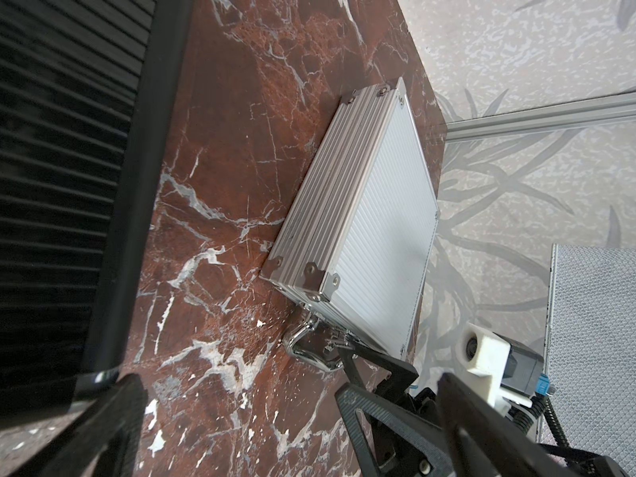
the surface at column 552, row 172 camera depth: 55 centimeters
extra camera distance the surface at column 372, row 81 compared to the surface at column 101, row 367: 25 centimeters
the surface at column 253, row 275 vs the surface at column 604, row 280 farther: the surface at column 604, row 280
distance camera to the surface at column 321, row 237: 20 centimeters
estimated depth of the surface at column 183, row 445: 17 centimeters
